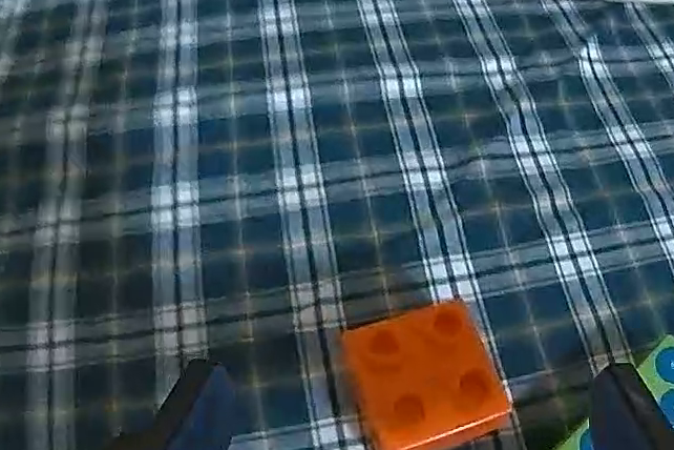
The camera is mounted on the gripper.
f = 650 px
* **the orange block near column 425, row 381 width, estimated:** 3 centimeters
